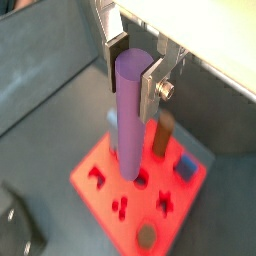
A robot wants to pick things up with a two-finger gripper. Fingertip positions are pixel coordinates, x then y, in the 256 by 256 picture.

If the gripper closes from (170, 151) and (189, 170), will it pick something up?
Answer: No

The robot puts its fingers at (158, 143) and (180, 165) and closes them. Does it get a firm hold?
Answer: No

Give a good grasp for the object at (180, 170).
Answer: [[173, 161], [194, 180]]

